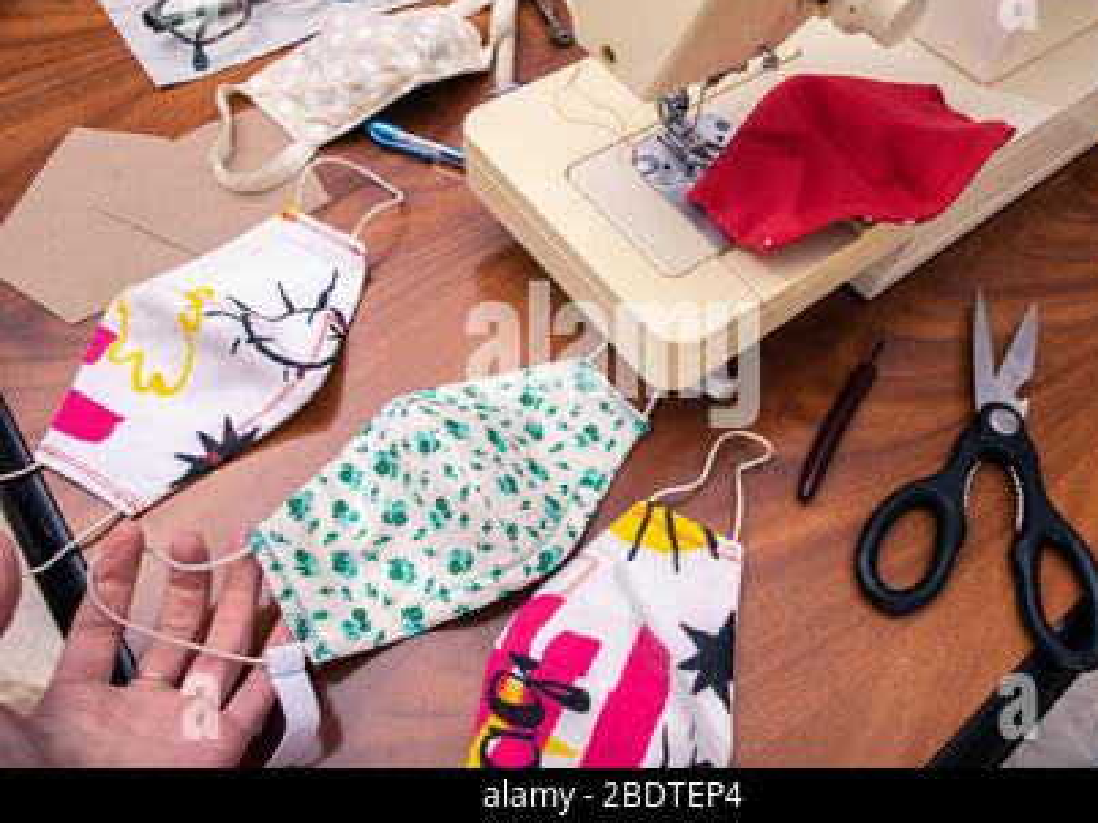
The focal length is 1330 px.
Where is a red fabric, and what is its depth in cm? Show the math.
Position in the image: (843, 159)
Edge pixels: (690, 192), (1009, 126)
Apparent size = √((1009 − 690)² + (192 − 126)²) = 326 px
Actual size ≈ 18.0 cm
Depth = focal length × actual size ÷ apparent size = 1330 × 18.0 ÷ 326 = 73.4 cm
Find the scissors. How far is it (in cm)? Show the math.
Position in the image: (1031, 508)
Edge pixels: (979, 292), (1050, 660)
Apparent size = √((1050 − 979)² + (660 − 292)²) = 375 px
Actual size ≈ 20.4 cm
Depth = focal length × actual size ÷ apparent size = 1330 × 20.4 ÷ 375 = 72.4 cm
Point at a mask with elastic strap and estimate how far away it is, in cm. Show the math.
Position in the image: (429, 519)
Edge pixels: (216, 655), (657, 393)
Apparent size = √((657 − 216)² + (655 − 393)²) = 513 px
Actual size ≈ 26.6 cm
Depth = focal length × actual size ÷ apparent size = 1330 × 26.6 ÷ 513 = 69.0 cm
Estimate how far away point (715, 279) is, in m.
0.726
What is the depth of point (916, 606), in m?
0.697
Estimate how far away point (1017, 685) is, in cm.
68.8
